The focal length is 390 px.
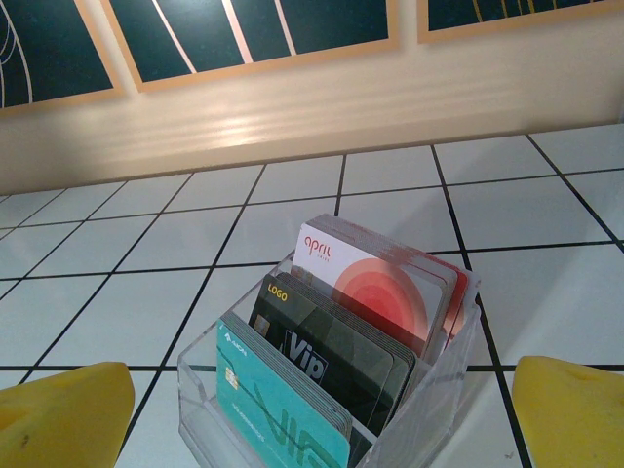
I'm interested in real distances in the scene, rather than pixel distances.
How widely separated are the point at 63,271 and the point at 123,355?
0.156 metres

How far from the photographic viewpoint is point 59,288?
0.342m

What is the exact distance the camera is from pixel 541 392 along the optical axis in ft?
0.261

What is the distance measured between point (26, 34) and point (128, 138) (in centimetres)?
16.2

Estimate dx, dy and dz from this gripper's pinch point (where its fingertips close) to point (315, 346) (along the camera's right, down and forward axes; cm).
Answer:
(0.0, 1.5, 8.2)

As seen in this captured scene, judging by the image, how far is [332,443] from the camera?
13.7cm

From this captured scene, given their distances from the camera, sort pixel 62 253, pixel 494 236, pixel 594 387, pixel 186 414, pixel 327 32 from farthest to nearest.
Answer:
pixel 327 32
pixel 62 253
pixel 494 236
pixel 186 414
pixel 594 387

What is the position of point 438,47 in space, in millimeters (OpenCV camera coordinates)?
(139, -210, 420)

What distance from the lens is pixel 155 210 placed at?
43.4 cm

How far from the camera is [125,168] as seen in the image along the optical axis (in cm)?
55.6

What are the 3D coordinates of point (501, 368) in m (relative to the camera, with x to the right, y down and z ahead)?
(0.100, 0.069, 0.202)

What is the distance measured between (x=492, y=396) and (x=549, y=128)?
380mm

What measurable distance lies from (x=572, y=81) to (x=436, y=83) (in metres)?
0.146

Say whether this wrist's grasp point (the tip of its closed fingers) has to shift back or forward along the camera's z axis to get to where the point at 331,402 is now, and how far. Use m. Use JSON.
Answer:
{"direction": "forward", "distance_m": 0.050}

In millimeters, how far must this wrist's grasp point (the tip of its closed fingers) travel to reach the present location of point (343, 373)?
74

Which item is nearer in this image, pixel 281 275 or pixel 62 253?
pixel 281 275

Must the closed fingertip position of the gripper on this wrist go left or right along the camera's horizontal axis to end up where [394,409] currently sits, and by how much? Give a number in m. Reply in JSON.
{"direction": "right", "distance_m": 0.030}

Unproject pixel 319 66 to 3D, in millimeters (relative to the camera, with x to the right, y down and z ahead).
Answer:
(9, -200, 448)

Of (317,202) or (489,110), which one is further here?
(489,110)

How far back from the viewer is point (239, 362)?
0.587 ft

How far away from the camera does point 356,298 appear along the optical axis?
181mm

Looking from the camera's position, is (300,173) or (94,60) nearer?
(300,173)

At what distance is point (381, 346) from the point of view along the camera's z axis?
0.154 meters

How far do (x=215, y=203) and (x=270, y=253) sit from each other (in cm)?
12.7

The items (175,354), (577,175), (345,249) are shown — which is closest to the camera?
(345,249)

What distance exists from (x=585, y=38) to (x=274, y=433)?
1.577 feet

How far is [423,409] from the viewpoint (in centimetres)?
15.6
